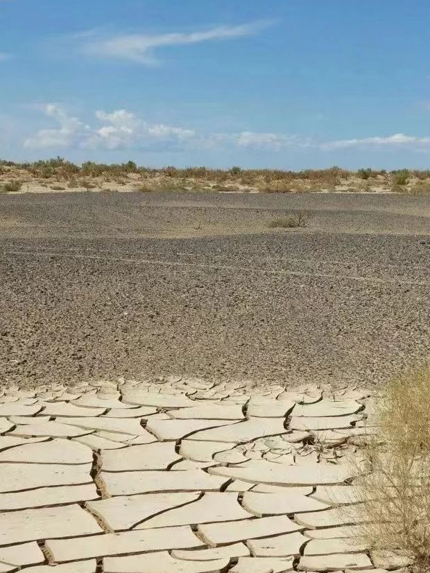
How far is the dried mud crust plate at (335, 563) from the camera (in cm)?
481.6
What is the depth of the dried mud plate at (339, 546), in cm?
500.4
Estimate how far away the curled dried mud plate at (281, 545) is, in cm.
504.7
